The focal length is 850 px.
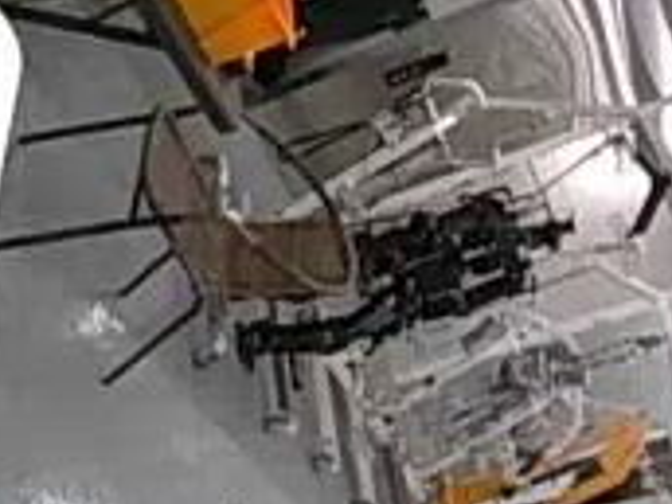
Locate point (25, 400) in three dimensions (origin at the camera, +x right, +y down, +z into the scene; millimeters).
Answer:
(-766, 365, 1998)

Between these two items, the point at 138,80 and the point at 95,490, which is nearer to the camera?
the point at 95,490

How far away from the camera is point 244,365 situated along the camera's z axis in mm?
3539

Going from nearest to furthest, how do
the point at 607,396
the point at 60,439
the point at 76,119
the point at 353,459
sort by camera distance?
1. the point at 60,439
2. the point at 76,119
3. the point at 353,459
4. the point at 607,396

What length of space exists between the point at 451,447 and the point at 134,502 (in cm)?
343.3

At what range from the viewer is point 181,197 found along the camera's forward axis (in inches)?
78.74

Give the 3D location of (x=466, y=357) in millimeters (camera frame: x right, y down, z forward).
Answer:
(772, 647, 5200)

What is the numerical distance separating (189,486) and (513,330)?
9.520ft

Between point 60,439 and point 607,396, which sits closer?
point 60,439

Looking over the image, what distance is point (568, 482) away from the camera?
6239 millimetres

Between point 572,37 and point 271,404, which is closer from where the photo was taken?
point 271,404

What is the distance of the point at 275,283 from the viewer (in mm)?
2097

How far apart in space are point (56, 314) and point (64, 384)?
207 mm

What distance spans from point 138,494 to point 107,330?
0.506 metres

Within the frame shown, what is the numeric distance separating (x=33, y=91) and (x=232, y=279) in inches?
36.64

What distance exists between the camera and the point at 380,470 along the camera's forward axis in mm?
5045

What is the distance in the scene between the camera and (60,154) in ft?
8.269

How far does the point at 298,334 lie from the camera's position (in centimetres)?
345.0

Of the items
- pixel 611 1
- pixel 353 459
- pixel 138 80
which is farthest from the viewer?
pixel 611 1

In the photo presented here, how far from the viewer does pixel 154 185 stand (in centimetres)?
188.5

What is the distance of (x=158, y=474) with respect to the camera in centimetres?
250.0

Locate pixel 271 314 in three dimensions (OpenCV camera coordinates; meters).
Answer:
(-0.299, 0.285, 3.802)

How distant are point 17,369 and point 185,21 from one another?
1025 millimetres
